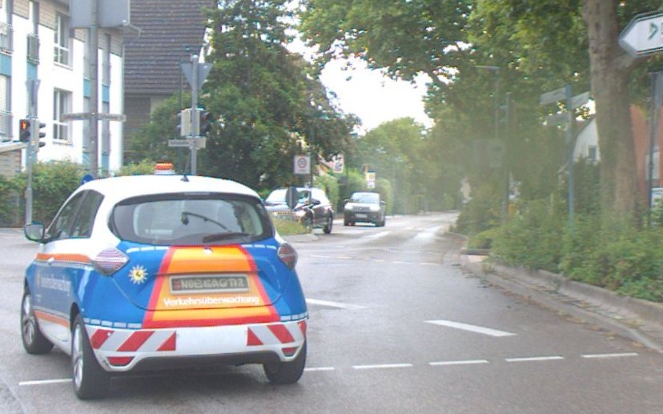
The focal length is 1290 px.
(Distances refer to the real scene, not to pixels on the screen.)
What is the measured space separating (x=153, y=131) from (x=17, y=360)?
52.6 meters

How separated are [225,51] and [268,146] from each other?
6589mm

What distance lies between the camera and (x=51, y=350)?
451 inches

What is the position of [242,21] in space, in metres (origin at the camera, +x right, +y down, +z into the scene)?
(-4.46, -8.90, 65.28)

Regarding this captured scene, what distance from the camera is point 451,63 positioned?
47.8 metres

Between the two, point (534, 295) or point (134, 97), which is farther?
point (134, 97)

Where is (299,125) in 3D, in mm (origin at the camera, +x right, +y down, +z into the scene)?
(-1638, -4012, 66507)

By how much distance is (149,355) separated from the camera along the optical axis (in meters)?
8.72

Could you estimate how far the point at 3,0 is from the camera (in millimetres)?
45001

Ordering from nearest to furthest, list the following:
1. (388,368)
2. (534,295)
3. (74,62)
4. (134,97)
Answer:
(388,368), (534,295), (74,62), (134,97)

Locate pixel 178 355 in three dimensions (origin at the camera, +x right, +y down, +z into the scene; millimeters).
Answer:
(-1028, 958, 8814)

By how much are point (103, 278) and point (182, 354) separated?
773mm

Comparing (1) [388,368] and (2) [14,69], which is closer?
(1) [388,368]

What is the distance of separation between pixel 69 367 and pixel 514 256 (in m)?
8.68

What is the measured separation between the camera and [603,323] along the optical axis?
13106 mm

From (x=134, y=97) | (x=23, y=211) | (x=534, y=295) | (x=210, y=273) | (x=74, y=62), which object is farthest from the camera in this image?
(x=134, y=97)

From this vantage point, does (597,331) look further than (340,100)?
No

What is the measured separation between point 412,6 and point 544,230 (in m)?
24.4

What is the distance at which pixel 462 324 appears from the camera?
43.7 feet

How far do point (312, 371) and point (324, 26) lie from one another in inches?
1473

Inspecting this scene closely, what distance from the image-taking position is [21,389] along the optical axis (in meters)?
10.00

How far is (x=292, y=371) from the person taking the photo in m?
9.57

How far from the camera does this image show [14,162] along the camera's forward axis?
132 feet
